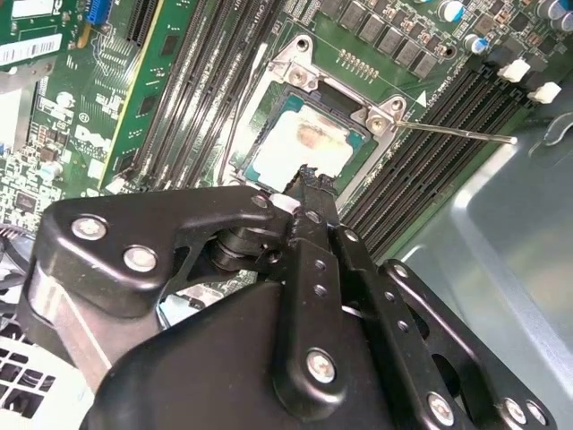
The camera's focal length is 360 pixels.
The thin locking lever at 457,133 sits 186 mm from the camera.
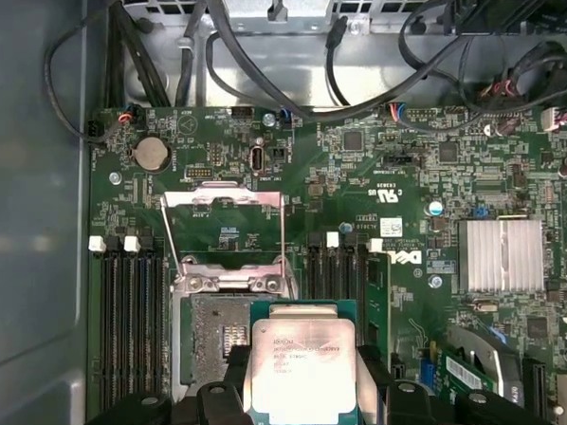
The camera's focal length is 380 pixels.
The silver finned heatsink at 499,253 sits 215 mm from the camera.
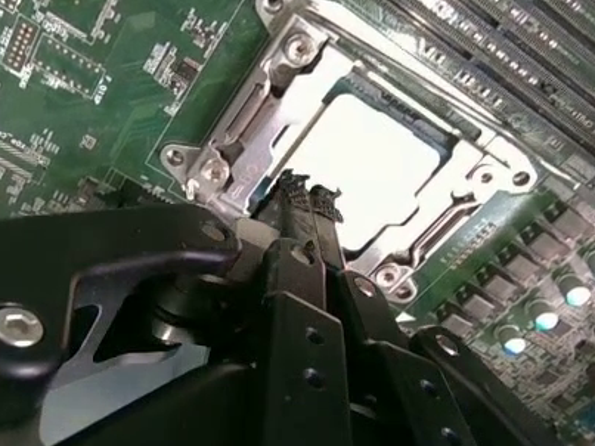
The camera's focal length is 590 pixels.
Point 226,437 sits 73 mm from the camera.
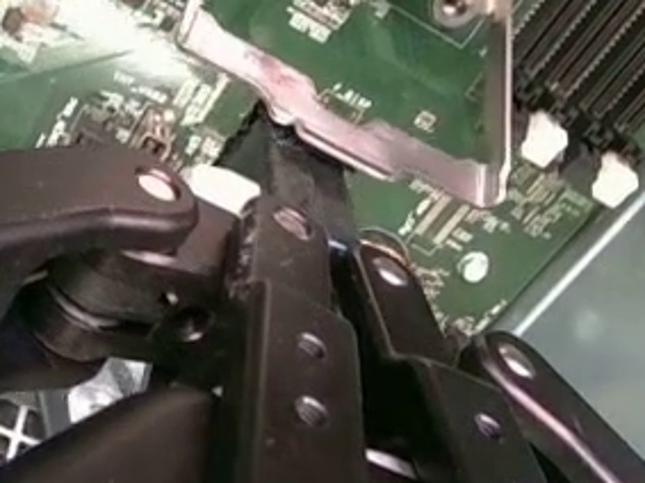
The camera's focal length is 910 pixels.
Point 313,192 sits 145 mm from the camera.
